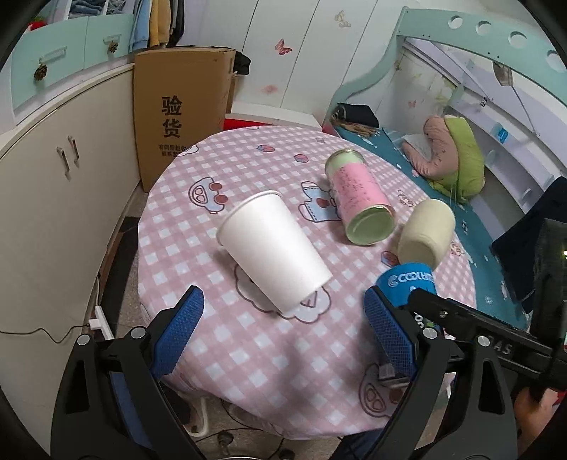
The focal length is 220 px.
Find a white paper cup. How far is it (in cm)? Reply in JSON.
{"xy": [273, 247], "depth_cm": 15.9}
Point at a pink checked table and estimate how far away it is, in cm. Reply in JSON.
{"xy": [247, 346], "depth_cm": 15.5}
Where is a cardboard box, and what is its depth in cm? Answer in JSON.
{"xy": [181, 106], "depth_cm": 78.3}
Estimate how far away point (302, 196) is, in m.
0.300
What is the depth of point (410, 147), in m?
1.376
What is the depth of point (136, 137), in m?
0.851
